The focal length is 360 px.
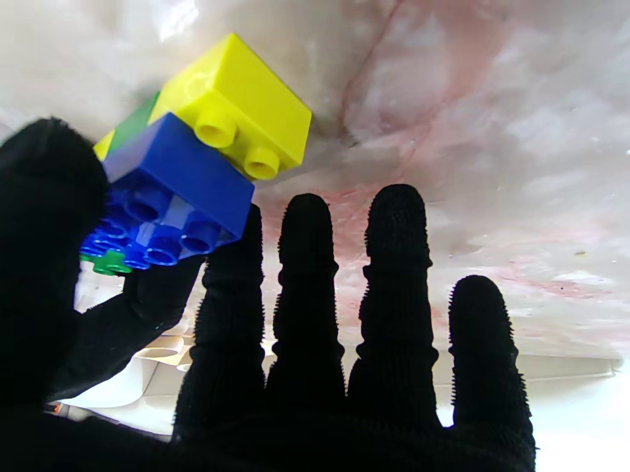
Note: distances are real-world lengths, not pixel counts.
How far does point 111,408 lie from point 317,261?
31.12 inches

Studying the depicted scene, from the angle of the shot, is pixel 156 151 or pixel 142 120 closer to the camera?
pixel 156 151

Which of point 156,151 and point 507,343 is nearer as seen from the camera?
point 156,151

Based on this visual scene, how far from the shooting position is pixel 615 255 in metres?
0.171

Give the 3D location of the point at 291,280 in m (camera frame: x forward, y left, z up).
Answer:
(0.120, 0.008, -0.015)

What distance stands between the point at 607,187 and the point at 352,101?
0.093 metres

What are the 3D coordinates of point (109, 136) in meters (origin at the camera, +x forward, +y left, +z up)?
(0.127, 0.075, 0.037)

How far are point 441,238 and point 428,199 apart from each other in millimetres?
36

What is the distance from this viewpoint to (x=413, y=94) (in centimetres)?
9.9

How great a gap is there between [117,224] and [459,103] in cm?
10.1

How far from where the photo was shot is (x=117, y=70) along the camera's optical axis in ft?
0.332

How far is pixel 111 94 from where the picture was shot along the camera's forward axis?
11.0 cm

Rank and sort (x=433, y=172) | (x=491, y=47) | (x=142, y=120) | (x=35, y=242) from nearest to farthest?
1. (x=35, y=242)
2. (x=491, y=47)
3. (x=142, y=120)
4. (x=433, y=172)

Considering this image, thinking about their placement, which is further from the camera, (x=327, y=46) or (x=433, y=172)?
(x=433, y=172)

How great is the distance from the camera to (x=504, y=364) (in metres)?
0.116

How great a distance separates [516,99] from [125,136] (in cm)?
11.6

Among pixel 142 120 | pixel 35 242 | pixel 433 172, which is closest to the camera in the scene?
pixel 35 242

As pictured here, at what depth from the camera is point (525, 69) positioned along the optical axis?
0.089 meters

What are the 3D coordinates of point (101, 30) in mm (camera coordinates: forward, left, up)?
(90, 55, 53)

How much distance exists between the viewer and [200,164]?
0.096m

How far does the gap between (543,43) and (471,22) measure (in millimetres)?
17

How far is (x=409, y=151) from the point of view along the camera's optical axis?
12.1 cm

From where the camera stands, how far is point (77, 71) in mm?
103
